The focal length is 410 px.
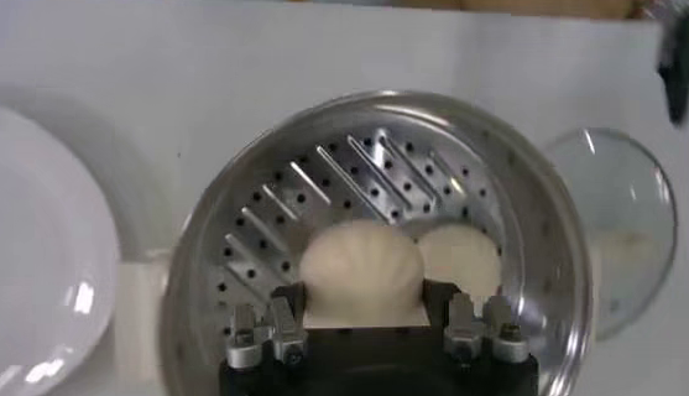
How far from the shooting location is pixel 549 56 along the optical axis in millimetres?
503

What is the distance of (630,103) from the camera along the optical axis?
1.747ft

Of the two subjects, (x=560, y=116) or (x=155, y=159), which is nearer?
(x=155, y=159)

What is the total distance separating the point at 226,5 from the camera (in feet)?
1.43

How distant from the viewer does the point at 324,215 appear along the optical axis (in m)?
0.33

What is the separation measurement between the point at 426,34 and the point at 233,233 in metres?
0.32

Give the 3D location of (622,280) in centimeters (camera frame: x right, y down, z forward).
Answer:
(39.3, 11.6, 55.8)

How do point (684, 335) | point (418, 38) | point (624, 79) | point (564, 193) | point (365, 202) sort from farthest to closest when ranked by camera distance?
point (684, 335) > point (624, 79) > point (418, 38) > point (365, 202) > point (564, 193)

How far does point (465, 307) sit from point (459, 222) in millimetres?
176

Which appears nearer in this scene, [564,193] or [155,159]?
[564,193]

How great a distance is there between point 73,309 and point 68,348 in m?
0.04

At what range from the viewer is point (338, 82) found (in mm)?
464

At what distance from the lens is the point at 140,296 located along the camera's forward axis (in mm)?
261

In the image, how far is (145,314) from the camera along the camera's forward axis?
261mm

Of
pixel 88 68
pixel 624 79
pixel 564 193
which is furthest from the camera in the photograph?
pixel 624 79

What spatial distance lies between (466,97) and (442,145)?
0.18 meters

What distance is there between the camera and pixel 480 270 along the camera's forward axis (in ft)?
1.03

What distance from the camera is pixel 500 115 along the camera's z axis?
501 millimetres

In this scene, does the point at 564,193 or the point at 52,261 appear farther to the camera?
the point at 52,261

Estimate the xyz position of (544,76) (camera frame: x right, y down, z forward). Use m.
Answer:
(0.252, -0.153, 0.505)

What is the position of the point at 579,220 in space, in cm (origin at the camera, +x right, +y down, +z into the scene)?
(17.1, 1.7, 29.0)

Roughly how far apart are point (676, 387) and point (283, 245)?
2.236 feet

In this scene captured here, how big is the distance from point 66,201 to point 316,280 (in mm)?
323
